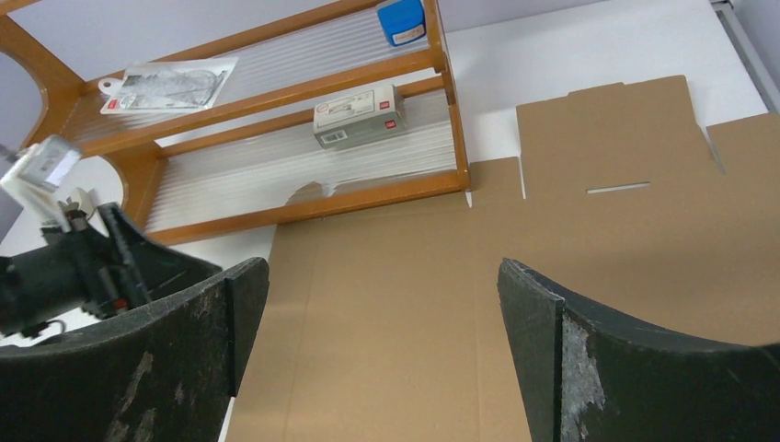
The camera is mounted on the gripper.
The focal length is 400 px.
**Is the claim 'the wooden rack @ (118, 137) is not on the right side of the photo' correct?**
yes

**If the camera turned toward the wooden rack @ (118, 137) and badly overshot, from which edge of the view would the wooden rack @ (118, 137) leave, right or left?**
right

